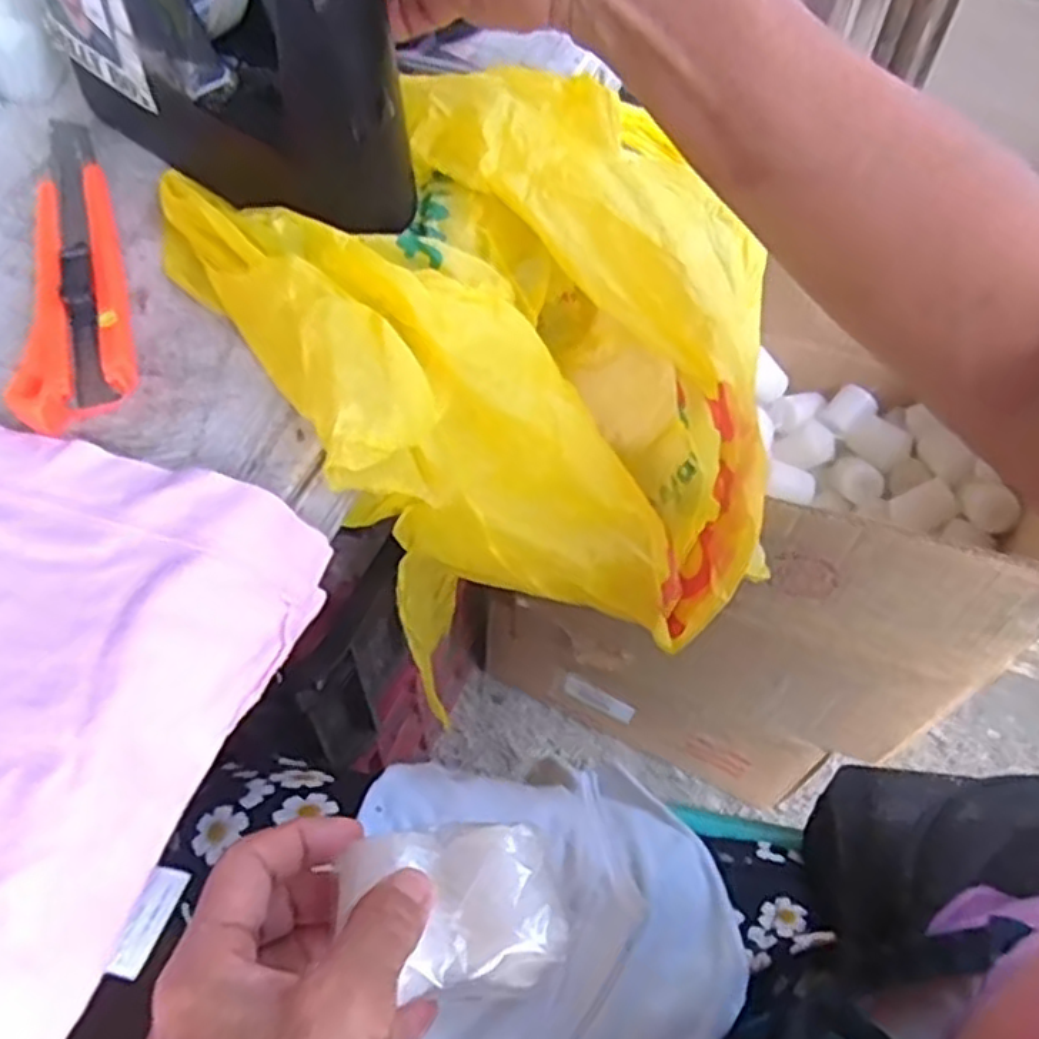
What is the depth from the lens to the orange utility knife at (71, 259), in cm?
34.3
